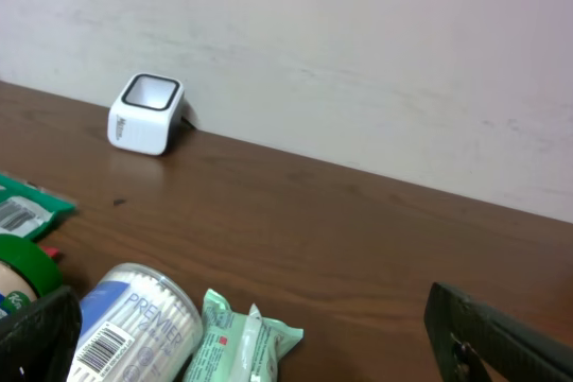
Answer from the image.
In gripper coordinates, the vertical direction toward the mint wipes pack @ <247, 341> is down.
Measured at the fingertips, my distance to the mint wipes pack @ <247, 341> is 161 mm.
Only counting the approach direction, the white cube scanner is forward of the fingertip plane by 413 mm.
